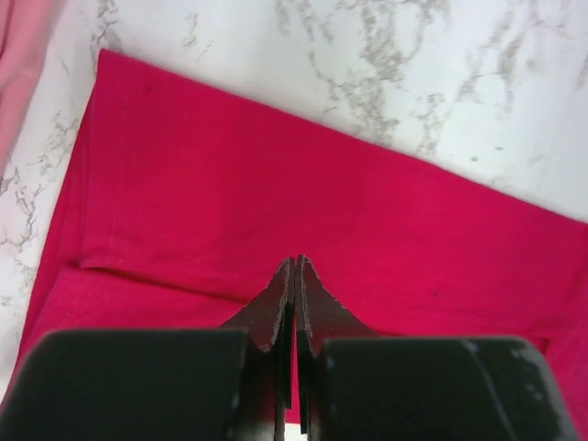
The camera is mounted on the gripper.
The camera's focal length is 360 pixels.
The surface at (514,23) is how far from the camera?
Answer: 0.248 m
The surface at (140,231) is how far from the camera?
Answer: 0.220 m
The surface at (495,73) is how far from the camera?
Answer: 0.255 m
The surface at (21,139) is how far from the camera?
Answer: 0.192 m
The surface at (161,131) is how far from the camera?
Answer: 0.206 m
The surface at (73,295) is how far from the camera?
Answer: 0.217 m
